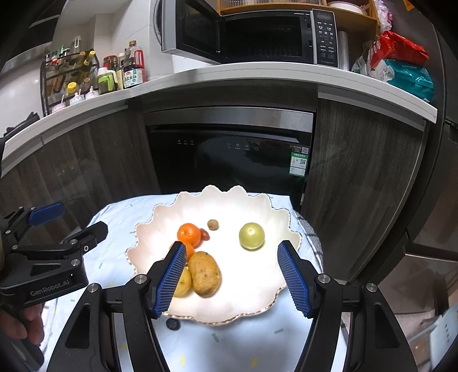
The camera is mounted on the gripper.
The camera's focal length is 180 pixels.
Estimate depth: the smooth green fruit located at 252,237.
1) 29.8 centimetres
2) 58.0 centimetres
1) 29.8 centimetres
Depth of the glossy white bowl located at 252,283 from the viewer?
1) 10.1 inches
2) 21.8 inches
1) 10.1 inches
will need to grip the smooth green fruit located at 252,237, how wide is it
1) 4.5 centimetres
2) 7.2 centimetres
1) 4.5 centimetres
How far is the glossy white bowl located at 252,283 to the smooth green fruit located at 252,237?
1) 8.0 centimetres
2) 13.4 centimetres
1) 8.0 centimetres
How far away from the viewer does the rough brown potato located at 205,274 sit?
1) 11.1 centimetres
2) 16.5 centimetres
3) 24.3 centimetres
3) 24.3 centimetres
